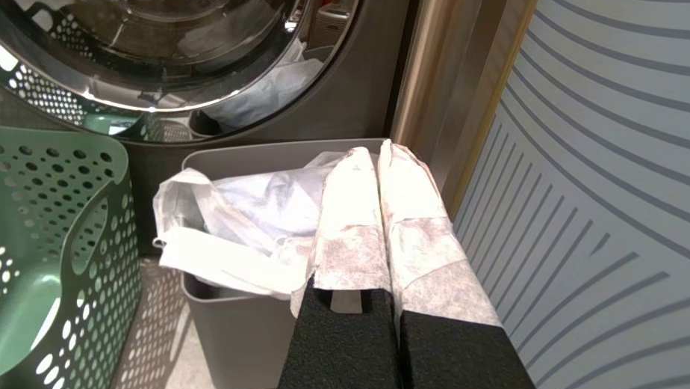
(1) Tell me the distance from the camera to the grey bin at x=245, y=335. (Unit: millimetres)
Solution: 602
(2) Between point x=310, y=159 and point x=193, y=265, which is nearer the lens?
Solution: point x=193, y=265
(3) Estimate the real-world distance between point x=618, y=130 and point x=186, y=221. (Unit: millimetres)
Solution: 515
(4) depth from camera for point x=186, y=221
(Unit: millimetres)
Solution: 609
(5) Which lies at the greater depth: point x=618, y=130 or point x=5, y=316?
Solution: point x=5, y=316
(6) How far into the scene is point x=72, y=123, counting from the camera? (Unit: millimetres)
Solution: 667
